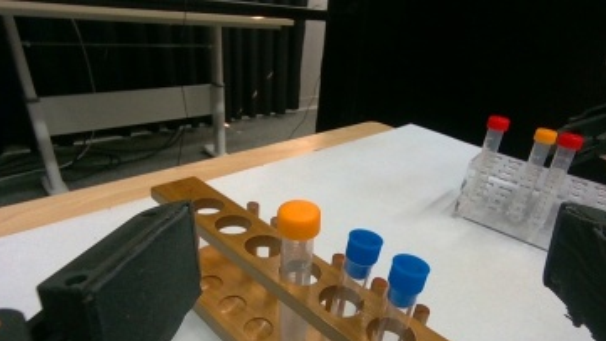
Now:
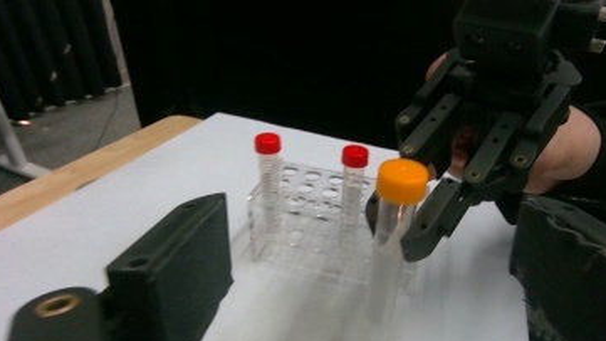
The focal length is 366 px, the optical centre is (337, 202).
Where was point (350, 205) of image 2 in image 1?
[553, 180]
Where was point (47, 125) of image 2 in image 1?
[240, 129]
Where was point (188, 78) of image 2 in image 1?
[363, 106]
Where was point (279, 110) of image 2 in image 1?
hidden
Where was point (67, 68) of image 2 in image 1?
[265, 90]
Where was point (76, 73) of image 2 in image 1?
[270, 94]
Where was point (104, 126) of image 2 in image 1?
[280, 138]
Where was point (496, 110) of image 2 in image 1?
out of view
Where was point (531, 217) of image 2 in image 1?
on the gripper
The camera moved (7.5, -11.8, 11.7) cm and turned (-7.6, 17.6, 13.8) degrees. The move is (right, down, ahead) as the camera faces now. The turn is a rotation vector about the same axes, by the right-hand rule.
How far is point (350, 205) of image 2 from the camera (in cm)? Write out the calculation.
Same point in image 1: (553, 180)
Lens distortion: small
With the camera's turn undone = (553, 180) rotated by (7.6, -17.6, -13.8) degrees = (410, 102)
Parallax in y = 102 - 205 = -103 px
Pixels from centre = 102 - 202 = -100 px
Depth = (focal length * move down - pixels from centre * move ahead) / parallax = (366 * (-11.8) - (-100) * 11.7) / (-103) = (-4318.8 - (-1170)) / (-103) = -3148.8 / (-103) = 30.6 cm
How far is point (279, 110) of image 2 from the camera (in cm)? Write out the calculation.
Same point in image 1: hidden, so can't triangulate
Estimated depth ≈ 126.2 cm
